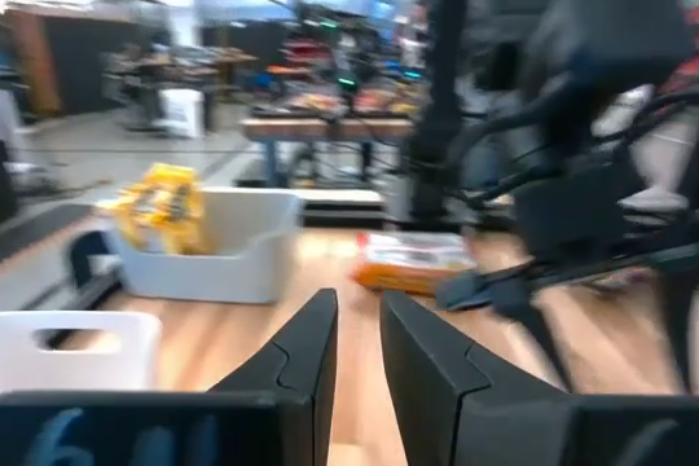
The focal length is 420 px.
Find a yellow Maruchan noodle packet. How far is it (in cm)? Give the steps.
Pixel: (409, 260)
Edges: (360, 262), (476, 265)
Apparent span = sqrt((476 - 360)**2 + (265 - 262)**2) = 116 px
Actual span ~ 12.3 cm
Distance from the camera = focal length * actual span / apparent span = 420 * 12.3 / 116 = 44.5 cm
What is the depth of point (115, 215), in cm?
41.9
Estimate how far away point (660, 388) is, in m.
0.323
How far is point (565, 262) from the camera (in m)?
0.245
